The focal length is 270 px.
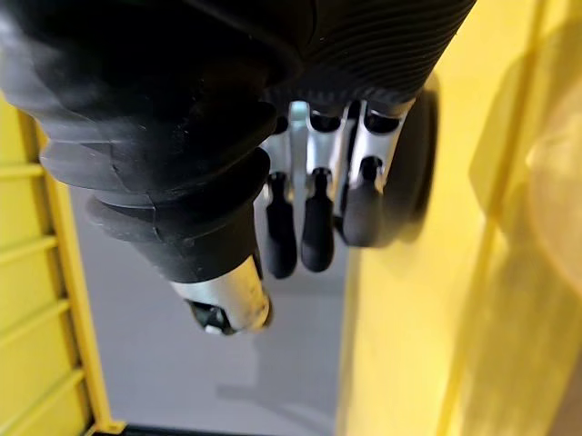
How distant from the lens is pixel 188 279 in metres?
0.081

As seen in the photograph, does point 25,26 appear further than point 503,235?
No

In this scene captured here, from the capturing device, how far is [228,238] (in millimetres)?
77

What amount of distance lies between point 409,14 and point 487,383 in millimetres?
200

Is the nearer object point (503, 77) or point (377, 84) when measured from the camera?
point (377, 84)

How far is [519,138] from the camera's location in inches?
5.54

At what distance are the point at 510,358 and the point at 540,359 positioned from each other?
0.017 m

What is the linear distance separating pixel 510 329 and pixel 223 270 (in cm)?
16.5

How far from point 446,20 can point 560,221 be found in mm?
119

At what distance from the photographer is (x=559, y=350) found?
13.0 centimetres

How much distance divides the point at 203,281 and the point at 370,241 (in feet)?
0.311

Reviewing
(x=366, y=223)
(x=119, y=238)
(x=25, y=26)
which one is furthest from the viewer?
(x=366, y=223)

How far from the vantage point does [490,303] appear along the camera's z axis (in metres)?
0.163

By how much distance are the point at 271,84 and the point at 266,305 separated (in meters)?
0.082

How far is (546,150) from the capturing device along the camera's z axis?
0.439 feet

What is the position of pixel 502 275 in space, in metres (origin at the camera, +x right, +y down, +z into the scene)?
(0.124, 0.027, 0.156)

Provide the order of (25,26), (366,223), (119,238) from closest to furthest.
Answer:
(25,26), (119,238), (366,223)

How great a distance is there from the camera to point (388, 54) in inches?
2.94

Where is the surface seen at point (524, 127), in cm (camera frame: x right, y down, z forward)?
(12.1, -5.1, 13.8)

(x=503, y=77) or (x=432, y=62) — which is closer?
(x=432, y=62)

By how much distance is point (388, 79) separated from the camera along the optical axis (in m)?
0.083

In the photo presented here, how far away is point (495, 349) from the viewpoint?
0.533 ft

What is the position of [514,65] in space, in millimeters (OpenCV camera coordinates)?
(115, -82, 136)
